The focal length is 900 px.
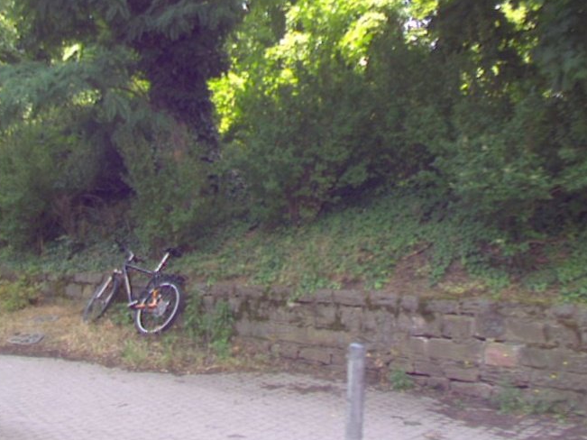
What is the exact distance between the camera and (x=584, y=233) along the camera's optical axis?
303 inches

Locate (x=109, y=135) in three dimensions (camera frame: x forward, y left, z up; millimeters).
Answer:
(12644, 2646, 1176)

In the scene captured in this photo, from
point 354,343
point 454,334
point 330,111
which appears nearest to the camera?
point 454,334

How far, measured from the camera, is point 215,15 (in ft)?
33.7

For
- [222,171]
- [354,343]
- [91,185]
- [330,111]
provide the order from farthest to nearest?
[91,185] → [222,171] → [330,111] → [354,343]

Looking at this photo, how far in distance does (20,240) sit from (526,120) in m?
8.97

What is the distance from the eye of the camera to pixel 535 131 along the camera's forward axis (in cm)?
719

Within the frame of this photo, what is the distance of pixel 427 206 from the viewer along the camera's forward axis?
920cm

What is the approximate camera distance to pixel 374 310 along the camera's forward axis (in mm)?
7895

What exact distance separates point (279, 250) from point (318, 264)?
0.93 m

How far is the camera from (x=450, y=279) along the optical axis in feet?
25.6

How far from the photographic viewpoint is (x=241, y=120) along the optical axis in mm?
12642

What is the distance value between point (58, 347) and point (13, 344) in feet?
2.13

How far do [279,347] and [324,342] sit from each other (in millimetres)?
521

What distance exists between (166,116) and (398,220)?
3.19m

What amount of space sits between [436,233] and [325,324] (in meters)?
1.34

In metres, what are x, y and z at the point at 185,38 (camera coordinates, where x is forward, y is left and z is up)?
(11.17, 1.37, 2.21)

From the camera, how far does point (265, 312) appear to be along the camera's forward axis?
8.77 metres

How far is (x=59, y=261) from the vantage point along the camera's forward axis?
39.5ft

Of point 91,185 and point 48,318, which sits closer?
point 48,318

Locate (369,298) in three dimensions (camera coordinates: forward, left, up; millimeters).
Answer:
(7916, -633, -661)

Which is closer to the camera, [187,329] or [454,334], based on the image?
[454,334]
